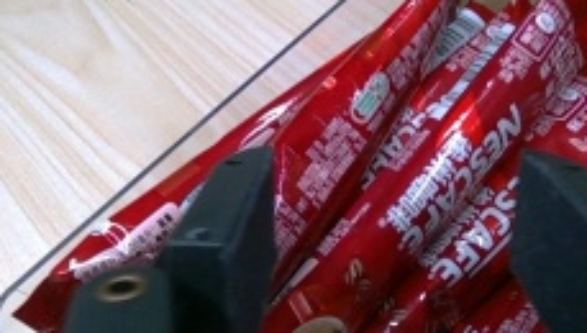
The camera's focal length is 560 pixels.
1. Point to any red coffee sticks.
x=465, y=188
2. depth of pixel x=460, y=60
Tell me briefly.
14.4 cm or so.
